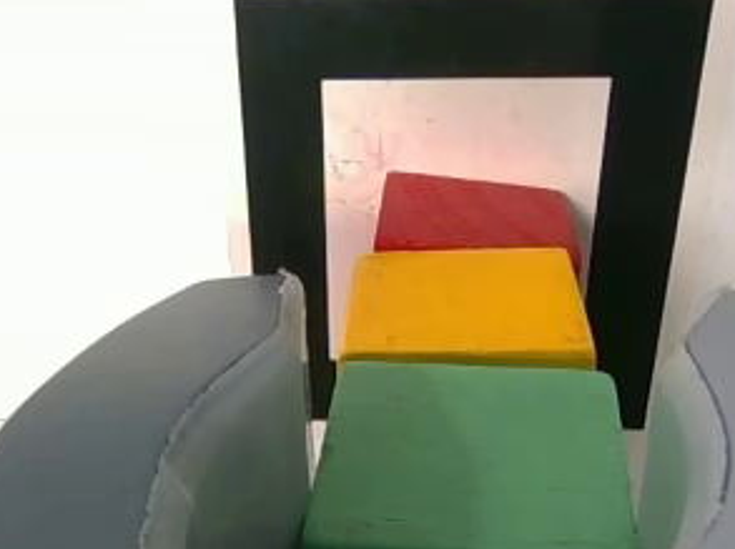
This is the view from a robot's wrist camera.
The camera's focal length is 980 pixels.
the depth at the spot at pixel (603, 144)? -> Maybe 22.1 centimetres.
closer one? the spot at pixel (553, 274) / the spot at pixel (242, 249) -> The spot at pixel (553, 274) is nearer.
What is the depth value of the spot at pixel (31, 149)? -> 22.8 centimetres.
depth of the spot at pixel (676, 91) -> Around 21.5 centimetres.
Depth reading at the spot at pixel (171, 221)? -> 23.4 centimetres or so.
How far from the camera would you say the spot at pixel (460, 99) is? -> Its depth is about 21.8 centimetres.
